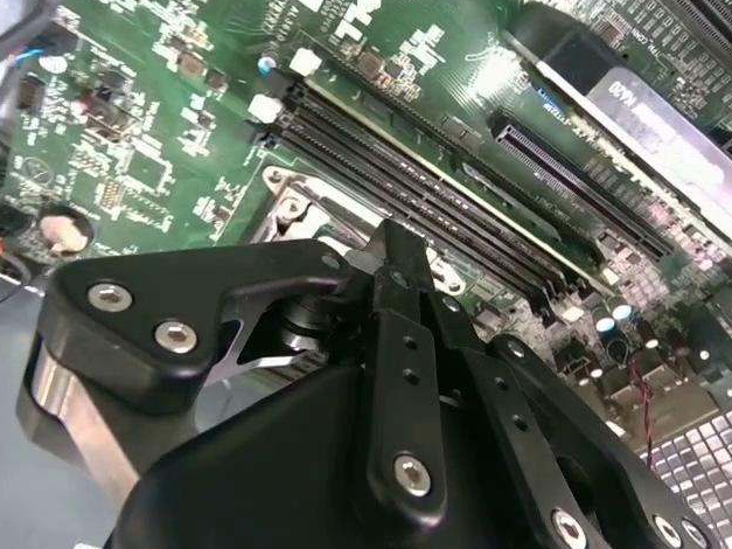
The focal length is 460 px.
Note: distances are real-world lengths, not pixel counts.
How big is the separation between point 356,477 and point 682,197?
0.100 m

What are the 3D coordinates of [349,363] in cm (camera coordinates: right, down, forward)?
(-0.3, 1.9, 9.6)

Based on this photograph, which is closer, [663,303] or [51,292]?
[51,292]

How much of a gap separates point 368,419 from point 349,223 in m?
0.131

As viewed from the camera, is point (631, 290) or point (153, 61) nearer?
point (153, 61)

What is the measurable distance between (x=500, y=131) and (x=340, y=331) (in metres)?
0.097

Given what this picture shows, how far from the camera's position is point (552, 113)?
16.7 cm

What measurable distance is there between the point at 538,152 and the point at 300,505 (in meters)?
0.148

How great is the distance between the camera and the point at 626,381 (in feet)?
0.758

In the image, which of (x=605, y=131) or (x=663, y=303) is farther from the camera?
(x=663, y=303)

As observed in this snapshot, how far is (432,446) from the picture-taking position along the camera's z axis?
72mm

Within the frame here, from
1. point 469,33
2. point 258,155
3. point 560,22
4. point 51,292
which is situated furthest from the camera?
point 258,155

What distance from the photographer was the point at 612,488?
0.088 m

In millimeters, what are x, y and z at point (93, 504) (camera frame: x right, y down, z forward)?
(-192, 162, 323)

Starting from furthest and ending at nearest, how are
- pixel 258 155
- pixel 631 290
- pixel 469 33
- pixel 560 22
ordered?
pixel 631 290, pixel 258 155, pixel 469 33, pixel 560 22

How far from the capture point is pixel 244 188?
0.195 metres

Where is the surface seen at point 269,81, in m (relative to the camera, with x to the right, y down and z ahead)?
(-0.032, -0.064, 0.152)

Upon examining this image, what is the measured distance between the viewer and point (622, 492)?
3.36 inches

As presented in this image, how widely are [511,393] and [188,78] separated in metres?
0.155

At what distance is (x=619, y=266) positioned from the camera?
0.205m

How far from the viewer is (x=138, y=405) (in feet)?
0.229

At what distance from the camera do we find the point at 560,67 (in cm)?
9.6

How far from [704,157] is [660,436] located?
170mm
